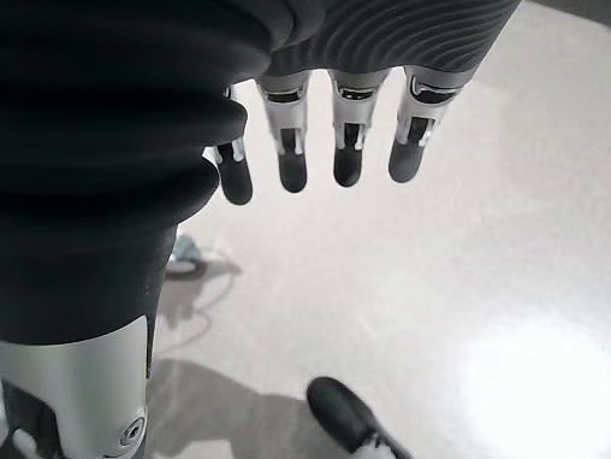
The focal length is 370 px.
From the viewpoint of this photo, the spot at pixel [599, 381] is 49 cm away.
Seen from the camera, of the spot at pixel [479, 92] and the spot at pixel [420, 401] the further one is the spot at pixel [479, 92].
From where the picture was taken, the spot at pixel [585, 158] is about 58 cm away.
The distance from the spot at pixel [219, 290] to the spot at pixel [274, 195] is 20 cm.
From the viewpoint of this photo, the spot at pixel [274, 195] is 69 cm away.
